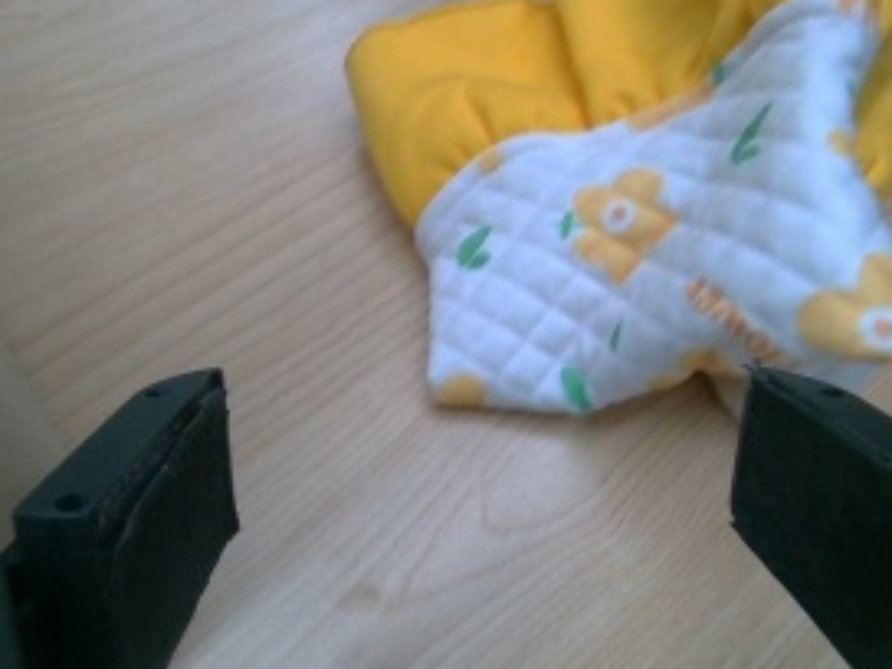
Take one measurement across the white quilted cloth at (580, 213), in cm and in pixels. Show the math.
Real size ≈ 11.4 cm
Edge pixels: (419, 229), (866, 185)
Size in pixels = √((866 - 419)² + (229 - 185)²) = 449 px
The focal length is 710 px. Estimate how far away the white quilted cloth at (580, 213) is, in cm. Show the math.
Depth = focal length · real size / size in pixels = 710 · 11.4 / 449 = 18.0 cm
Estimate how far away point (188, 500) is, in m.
0.082
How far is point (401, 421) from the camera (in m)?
0.199
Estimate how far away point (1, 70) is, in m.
0.280
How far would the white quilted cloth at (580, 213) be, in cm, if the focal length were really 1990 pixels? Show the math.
Depth = focal length · real size / size in pixels = 1990 · 11.4 / 449 = 50.5 cm
